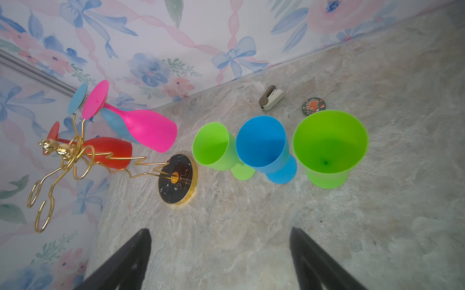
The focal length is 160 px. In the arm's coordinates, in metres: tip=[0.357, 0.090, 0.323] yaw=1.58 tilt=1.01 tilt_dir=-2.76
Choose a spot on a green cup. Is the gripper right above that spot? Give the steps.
Green cup: pixel (213, 146)
Going straight down, the gripper lands at: (291, 228)
Offset right in the picture ≈ -0.117 m
Offset up in the picture ≈ 0.156 m
Picture right, in the arm's axes = (cos(yaw), sin(yaw)) = (cos(1.58), sin(1.58)) = (-0.009, 1.000)
Picture up, in the arm's axes = (-sin(yaw), cos(yaw)) = (-1.000, -0.009)
Move = offset right * picture right + offset up * picture up = -0.117 * (-0.009, 1.000) + 0.156 * (-1.000, -0.009) = (-0.155, -0.118) m
Target = tip + move = (0.357, 0.090) + (-0.155, -0.118) = (0.202, -0.028) m
Length of the move = sqrt((-0.155)^2 + (-0.118)^2) = 0.195 m
Lined up (within 0.02 m)? 0.195 >= 0.02, so no
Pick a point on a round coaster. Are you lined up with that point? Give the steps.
Round coaster: pixel (313, 105)
Going straight down, the gripper lands at: (291, 228)
Offset right in the picture ≈ 0.099 m
Offset up in the picture ≈ 0.252 m
Picture right, in the arm's axes = (cos(yaw), sin(yaw)) = (cos(1.58), sin(1.58)) = (-0.009, 1.000)
Picture up, in the arm's axes = (-sin(yaw), cos(yaw)) = (-1.000, -0.009)
Move = offset right * picture right + offset up * picture up = 0.099 * (-0.009, 1.000) + 0.252 * (-1.000, -0.009) = (-0.253, 0.097) m
Target = tip + move = (0.357, 0.090) + (-0.253, 0.097) = (0.104, 0.187) m
Length of the move = sqrt((-0.253)^2 + 0.097^2) = 0.271 m
Lined up (within 0.02 m)? 0.271 >= 0.02, so no
